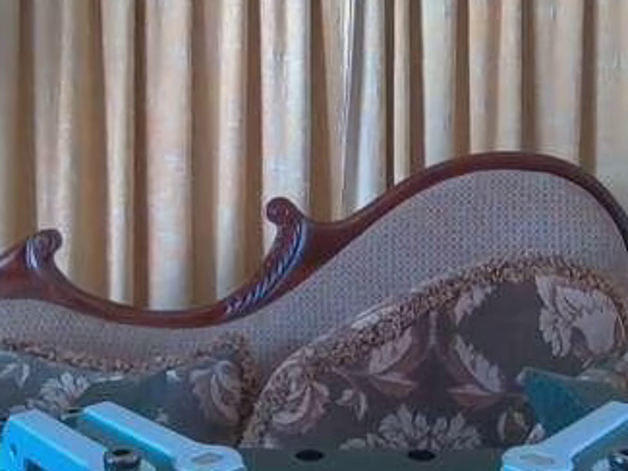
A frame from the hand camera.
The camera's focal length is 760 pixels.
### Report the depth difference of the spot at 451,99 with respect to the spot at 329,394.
Roughly 0.8 m.

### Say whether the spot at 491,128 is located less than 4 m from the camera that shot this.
Yes.

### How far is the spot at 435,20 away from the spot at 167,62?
Approximately 0.8 m.

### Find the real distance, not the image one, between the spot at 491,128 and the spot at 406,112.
About 0.3 m apart.

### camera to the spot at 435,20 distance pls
2.2 m, roughly.

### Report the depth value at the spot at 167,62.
Close to 2.3 m.

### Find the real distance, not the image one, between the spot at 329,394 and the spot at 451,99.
Straight line: 1.2 m.

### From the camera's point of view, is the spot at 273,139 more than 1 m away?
Yes.

